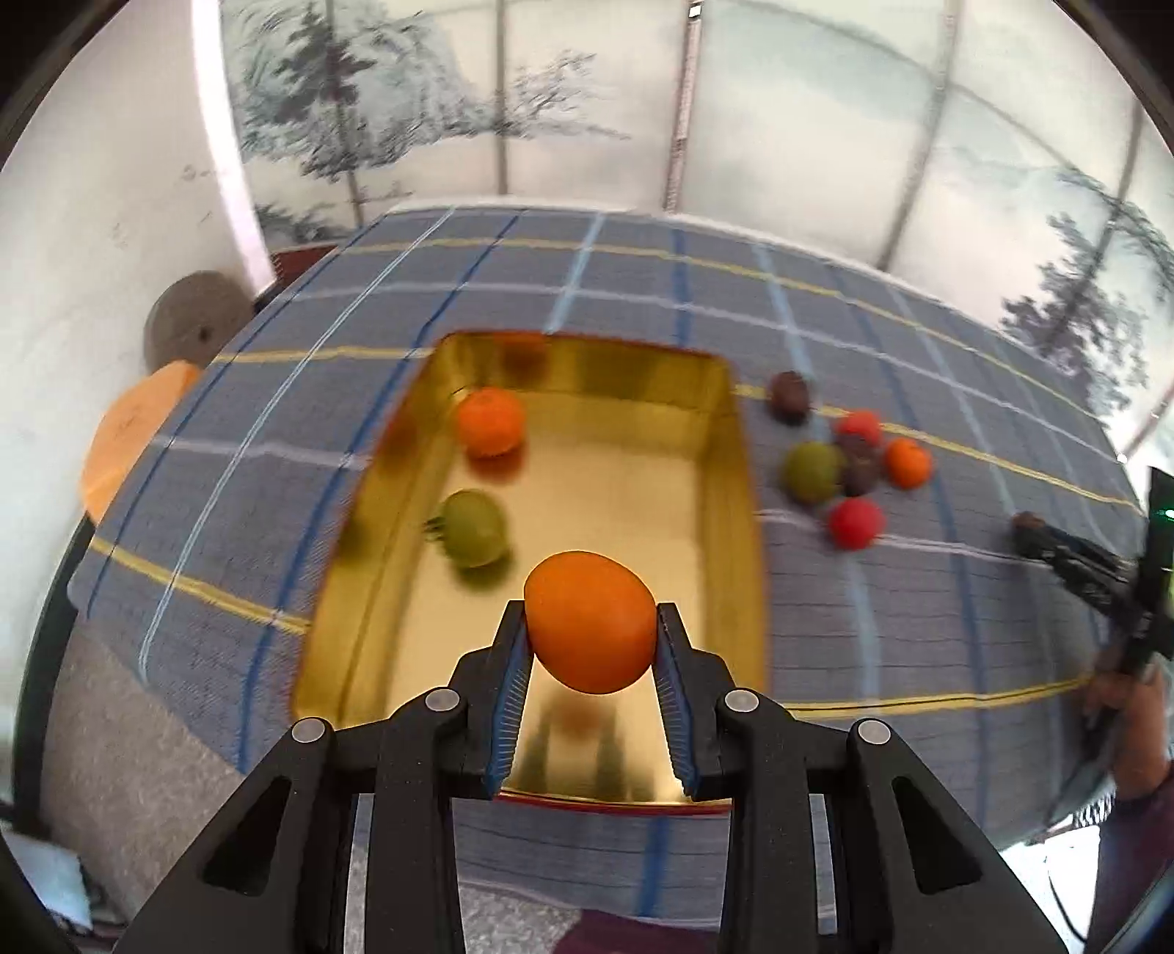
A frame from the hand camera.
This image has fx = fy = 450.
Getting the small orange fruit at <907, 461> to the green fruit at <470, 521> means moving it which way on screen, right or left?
left
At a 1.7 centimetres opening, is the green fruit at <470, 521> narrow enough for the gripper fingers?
no
